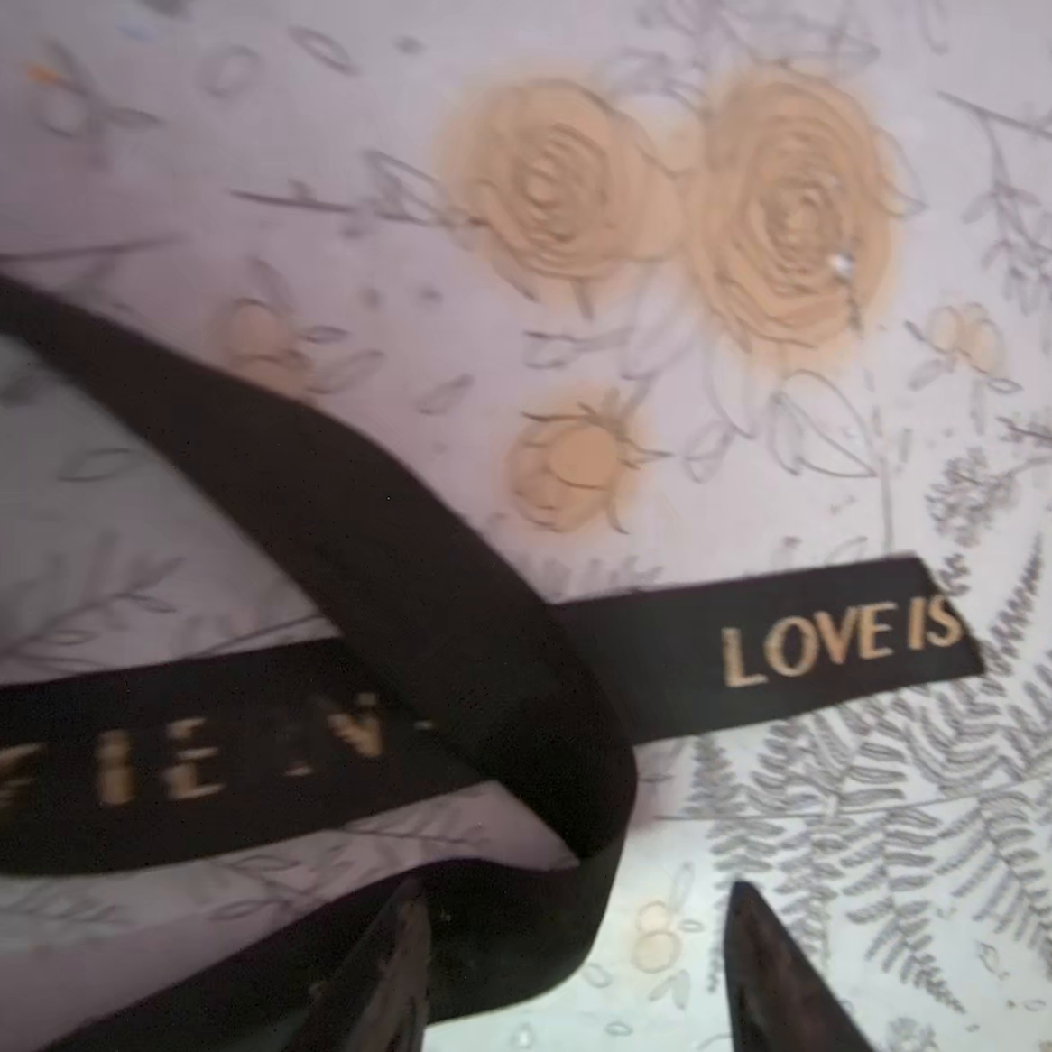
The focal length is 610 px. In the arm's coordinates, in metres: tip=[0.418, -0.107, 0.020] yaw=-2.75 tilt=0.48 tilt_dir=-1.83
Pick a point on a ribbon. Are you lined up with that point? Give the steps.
Ribbon: at (640, 657)
Spot straight below the gripper: (560, 885)
Error right in the picture: about 0.014 m
Error up in the picture: about 0.036 m
Picture right, in the arm's axes = (cos(yaw), sin(yaw)) = (cos(-2.75), sin(-2.75)) = (-0.924, -0.382)
Picture up, in the arm's axes = (-sin(yaw), cos(yaw)) = (0.382, -0.924)
Move = error right * picture right + error up * picture up = 0.014 * (-0.924, -0.382) + 0.036 * (0.382, -0.924) = (0.001, -0.039) m
Target = tip + move = (0.418, -0.107) + (0.001, -0.039) = (0.419, -0.146) m
Length of the move = sqrt(0.001^2 + (-0.039)^2) = 0.039 m
Lined up (within 0.02 m)? 0.039 >= 0.02, so no
